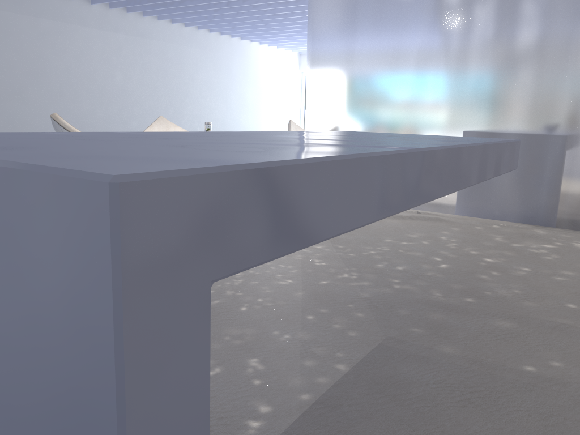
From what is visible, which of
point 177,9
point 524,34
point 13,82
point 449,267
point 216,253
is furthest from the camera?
point 177,9

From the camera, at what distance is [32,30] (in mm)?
7314

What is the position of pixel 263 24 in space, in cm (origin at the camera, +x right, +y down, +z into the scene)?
(-52, -369, 962)

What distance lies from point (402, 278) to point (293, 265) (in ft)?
0.89

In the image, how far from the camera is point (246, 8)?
811 centimetres

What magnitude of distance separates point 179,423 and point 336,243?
4.27 ft

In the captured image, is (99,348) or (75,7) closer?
(99,348)

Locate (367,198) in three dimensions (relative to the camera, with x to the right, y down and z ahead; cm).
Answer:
(7, -2, 44)

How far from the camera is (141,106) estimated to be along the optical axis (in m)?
9.16

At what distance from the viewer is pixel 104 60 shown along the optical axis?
330 inches

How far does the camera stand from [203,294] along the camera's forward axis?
274 millimetres

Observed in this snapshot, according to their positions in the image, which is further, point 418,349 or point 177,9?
point 177,9

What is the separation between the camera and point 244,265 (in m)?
0.30

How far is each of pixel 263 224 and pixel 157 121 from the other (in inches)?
218

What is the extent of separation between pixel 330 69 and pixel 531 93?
945 mm

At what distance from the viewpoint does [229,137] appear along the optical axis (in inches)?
25.1

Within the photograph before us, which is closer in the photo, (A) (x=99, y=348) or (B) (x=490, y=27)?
(A) (x=99, y=348)

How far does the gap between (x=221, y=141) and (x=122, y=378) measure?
1.10 feet

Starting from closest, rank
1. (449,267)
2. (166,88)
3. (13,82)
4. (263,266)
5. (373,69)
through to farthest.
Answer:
1. (263,266)
2. (449,267)
3. (373,69)
4. (13,82)
5. (166,88)

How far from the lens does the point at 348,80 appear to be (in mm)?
2481

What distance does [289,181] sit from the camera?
0.33 metres

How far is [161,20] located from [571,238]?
9037mm

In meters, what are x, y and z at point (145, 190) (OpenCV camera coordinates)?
(-0.07, -0.01, 0.23)
